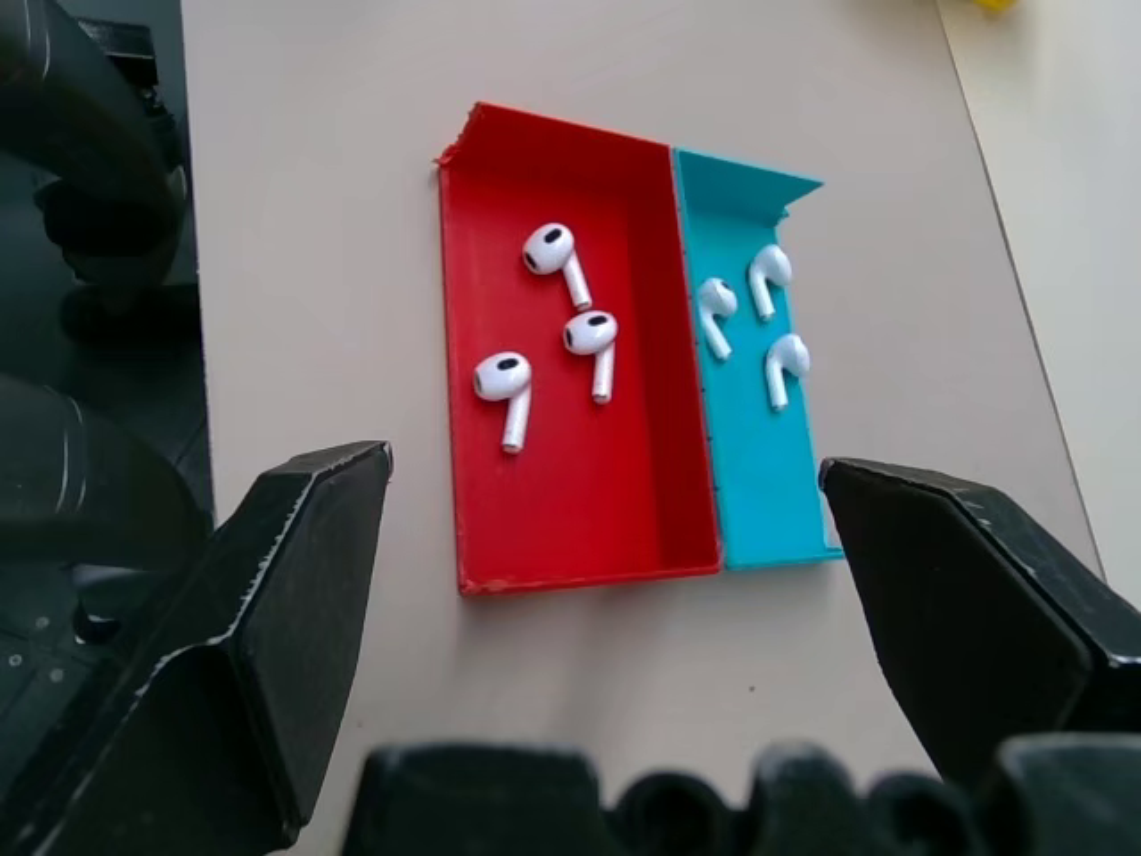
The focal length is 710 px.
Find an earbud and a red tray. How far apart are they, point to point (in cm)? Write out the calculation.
Earbud: pixel (548, 250), depth ~ 22.8 cm
Red tray: pixel (603, 500), depth ~ 22.5 cm
Difference across the image ~ 8.2 cm
Depth difference = 22.8 - 22.5 = 0.3 cm
Distance = sqrt(difference across the image**2 + depth difference**2) = sqrt(8.2**2 + 0.3**2) = 8.2 cm
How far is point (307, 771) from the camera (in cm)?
6.9
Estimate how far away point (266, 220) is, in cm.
20.7
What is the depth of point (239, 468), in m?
0.186
